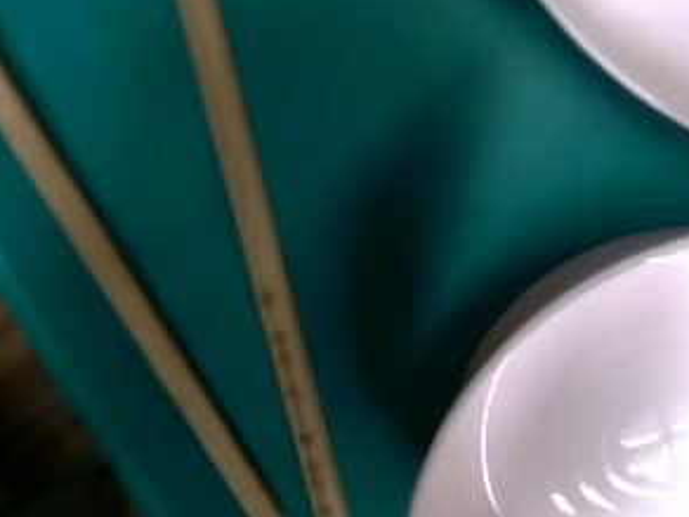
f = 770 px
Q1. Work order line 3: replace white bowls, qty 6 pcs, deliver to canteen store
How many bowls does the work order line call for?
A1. 6 pcs

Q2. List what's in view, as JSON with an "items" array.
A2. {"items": ["two chopstick-like sticks", "glossy white rounded dish", "part of another white dish", "teal tray-like surface"]}

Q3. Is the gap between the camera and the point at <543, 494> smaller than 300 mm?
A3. yes

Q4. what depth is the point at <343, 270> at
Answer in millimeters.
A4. 166

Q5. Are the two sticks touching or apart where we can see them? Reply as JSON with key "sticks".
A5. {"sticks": "apart"}

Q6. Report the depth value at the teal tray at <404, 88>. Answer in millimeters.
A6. 155

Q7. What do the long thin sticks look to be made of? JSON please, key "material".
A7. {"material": "wood or bamboo"}

